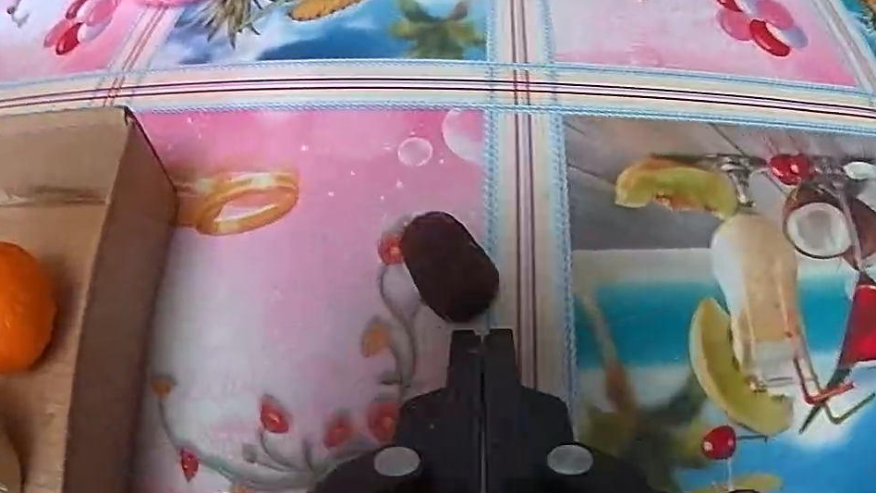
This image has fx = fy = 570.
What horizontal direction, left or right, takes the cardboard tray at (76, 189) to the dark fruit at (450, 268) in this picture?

Right.

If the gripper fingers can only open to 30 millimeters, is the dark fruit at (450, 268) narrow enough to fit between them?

Yes.

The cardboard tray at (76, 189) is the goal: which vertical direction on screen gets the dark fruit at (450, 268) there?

Up.

